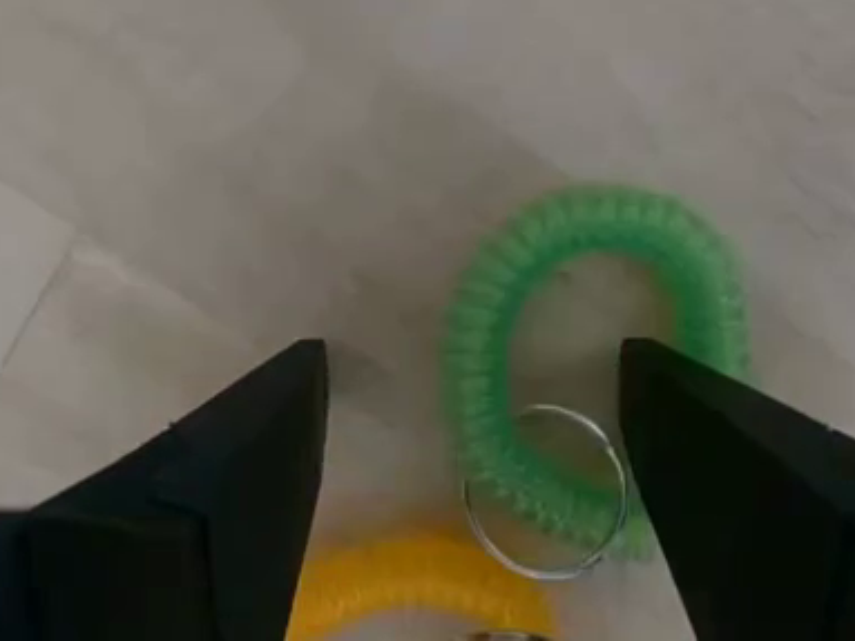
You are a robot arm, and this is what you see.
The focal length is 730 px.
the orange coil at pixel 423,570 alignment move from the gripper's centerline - Left 0.007 m and down 0.028 m
